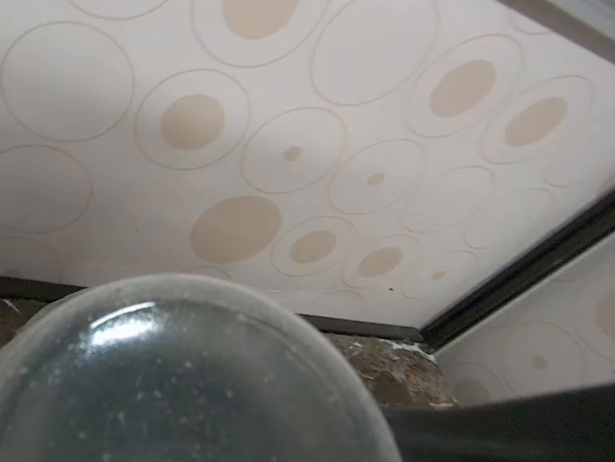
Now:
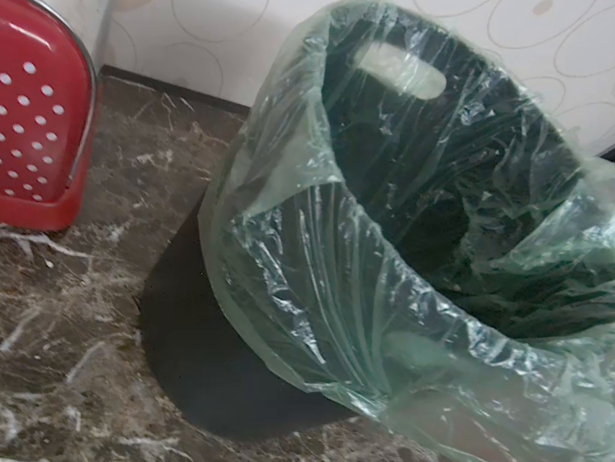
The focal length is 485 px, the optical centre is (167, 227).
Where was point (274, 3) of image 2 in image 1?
[99, 194]
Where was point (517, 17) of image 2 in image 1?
[355, 189]
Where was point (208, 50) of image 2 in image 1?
[35, 242]
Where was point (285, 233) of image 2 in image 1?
out of view
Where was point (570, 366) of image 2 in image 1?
out of view
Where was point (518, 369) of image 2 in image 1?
out of view
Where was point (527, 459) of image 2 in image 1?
out of view
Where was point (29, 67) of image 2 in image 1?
out of view
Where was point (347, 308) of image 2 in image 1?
out of view
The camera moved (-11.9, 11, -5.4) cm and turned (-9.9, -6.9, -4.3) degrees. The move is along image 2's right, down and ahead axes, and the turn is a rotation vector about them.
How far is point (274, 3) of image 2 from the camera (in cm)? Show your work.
Match in image 1: (99, 194)
Lens distortion: small, but non-square pixels can throw off triangulation
Depth ≈ 51.8 cm
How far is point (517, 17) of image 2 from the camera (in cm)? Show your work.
Match in image 1: (355, 189)
Lens distortion: small, but non-square pixels can throw off triangulation
Depth ≈ 54.0 cm
